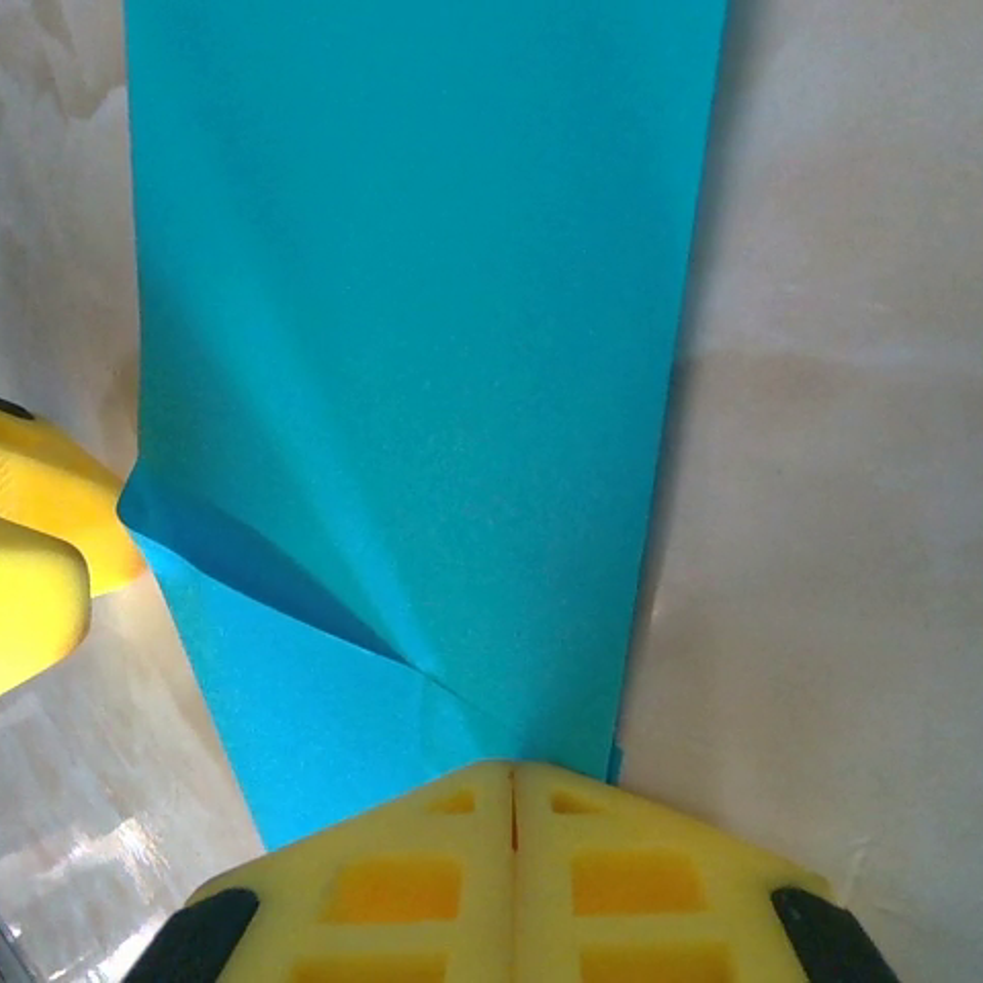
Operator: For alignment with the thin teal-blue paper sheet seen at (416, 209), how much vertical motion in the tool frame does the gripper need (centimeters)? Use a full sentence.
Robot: On the wrist cam picture, the thin teal-blue paper sheet is away from where the fingers aim, vertically, by 6 cm up.
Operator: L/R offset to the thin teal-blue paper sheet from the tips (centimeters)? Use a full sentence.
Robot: The side-to-side move that centers the gripper on the thin teal-blue paper sheet is 1 cm to the left.
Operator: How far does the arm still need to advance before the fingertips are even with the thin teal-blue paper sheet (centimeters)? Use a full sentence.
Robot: The gripper's remaining advance to be level with the thin teal-blue paper sheet is 2 cm.
